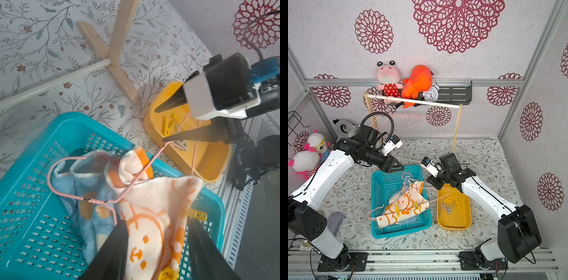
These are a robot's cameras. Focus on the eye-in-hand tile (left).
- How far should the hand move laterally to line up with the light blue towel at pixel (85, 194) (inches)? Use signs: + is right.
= -5.0
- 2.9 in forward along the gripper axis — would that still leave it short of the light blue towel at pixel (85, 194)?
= Yes.
